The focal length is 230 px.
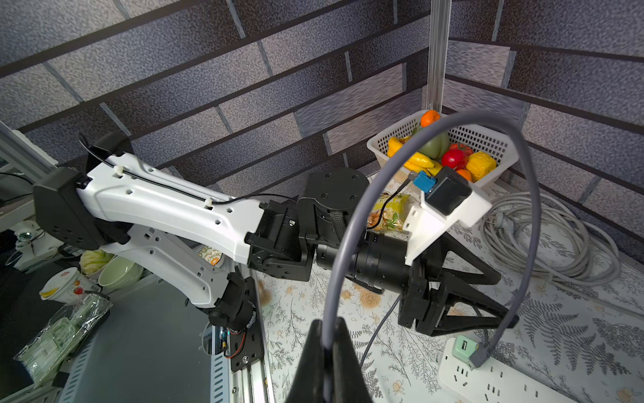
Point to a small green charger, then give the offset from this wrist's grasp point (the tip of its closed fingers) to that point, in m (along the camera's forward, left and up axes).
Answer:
(462, 349), offset (0.279, -0.228, -0.175)

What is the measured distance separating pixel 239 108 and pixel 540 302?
757mm

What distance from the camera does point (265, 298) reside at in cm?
57.3

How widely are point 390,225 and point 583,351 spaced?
376 millimetres

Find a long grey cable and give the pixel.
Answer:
(484, 114)

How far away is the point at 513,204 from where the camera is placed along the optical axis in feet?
1.845

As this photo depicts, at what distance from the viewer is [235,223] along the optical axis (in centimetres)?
25.5

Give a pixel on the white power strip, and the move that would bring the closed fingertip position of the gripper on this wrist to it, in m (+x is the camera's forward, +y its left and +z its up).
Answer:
(515, 380), offset (0.247, -0.289, -0.201)

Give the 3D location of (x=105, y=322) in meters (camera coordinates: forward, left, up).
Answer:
(0.641, 0.628, -0.316)

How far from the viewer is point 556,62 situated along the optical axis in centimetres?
44.5

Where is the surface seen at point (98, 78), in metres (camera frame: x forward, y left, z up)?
(0.456, 0.459, 0.235)

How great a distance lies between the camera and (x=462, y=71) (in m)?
0.641

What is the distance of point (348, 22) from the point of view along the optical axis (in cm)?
56.0

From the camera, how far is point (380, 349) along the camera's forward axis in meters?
0.439

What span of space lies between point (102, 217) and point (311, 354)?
313 mm

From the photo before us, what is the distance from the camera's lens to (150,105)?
51.0cm

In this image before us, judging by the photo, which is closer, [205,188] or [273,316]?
[205,188]

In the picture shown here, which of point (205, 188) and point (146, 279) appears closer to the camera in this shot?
point (205, 188)

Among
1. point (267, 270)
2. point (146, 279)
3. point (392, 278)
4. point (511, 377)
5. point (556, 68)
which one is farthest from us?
point (146, 279)

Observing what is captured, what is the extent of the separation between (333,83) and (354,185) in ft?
1.634
